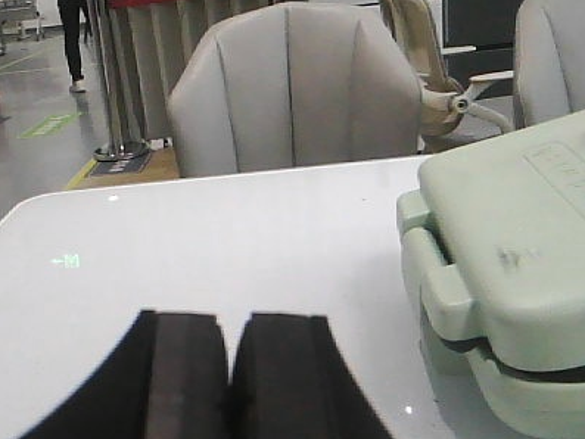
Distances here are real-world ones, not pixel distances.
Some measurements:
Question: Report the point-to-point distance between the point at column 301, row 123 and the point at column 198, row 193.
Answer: The real-world distance between the point at column 301, row 123 and the point at column 198, row 193 is approximately 0.64m.

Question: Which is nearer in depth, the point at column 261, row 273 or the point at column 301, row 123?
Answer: Depth-wise, of the point at column 261, row 273 and the point at column 301, row 123, the nearer is the point at column 261, row 273.

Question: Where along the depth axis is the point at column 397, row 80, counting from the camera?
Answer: The camera is separated from the point at column 397, row 80 by 1.35m.

